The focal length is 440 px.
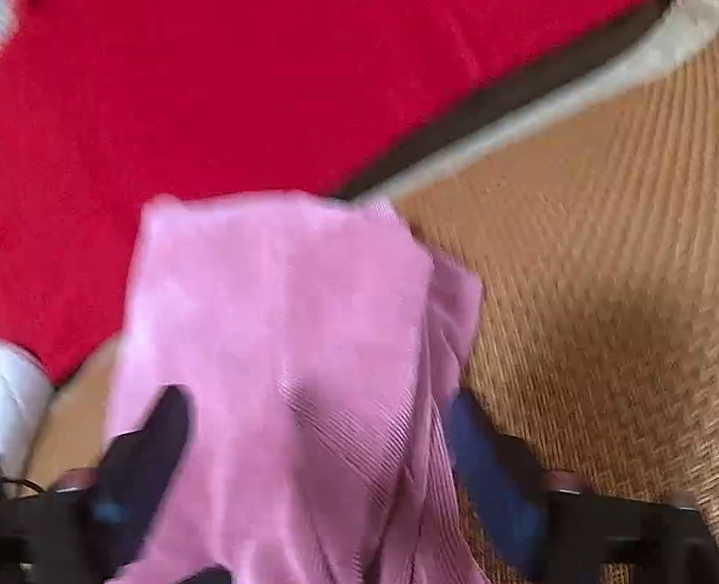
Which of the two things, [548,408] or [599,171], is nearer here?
[548,408]

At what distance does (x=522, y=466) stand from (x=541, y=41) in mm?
363

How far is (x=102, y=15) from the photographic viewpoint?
0.405 meters

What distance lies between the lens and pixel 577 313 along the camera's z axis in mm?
203

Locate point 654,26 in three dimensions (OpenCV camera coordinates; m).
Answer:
(0.278, -0.233, 0.283)

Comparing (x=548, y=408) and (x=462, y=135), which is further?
(x=462, y=135)

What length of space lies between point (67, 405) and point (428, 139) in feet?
1.958

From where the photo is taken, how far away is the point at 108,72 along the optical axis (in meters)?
0.433

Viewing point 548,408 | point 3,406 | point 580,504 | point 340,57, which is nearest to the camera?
point 580,504

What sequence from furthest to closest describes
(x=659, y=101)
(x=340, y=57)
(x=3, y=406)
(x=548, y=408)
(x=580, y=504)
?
(x=3, y=406) → (x=340, y=57) → (x=659, y=101) → (x=548, y=408) → (x=580, y=504)

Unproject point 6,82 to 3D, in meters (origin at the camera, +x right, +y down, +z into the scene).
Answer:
(-0.549, -0.329, 0.475)

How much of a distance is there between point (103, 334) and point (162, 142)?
304 mm

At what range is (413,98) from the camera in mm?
365

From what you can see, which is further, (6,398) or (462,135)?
(6,398)

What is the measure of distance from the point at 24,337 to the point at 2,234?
0.196m

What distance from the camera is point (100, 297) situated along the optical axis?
54.7 cm

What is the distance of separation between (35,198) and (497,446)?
2.292 ft

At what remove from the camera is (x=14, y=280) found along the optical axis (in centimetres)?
60.6

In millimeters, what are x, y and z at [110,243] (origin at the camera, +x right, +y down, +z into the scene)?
(-324, -61, 511)

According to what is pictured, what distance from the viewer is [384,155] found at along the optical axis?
393 mm

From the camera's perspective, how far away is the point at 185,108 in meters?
0.425

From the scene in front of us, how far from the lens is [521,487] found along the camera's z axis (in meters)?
0.076

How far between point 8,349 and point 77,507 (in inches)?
28.93
